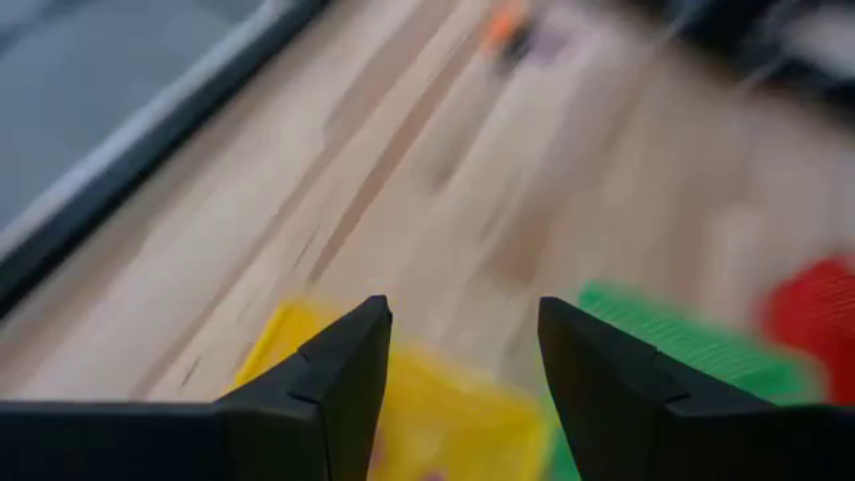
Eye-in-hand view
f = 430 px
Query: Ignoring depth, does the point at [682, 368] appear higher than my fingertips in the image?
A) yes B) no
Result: B
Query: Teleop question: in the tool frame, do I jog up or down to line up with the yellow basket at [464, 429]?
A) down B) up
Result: A
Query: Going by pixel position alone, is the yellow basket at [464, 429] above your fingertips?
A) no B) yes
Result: A
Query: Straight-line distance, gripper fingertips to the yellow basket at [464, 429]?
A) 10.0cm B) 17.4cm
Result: B
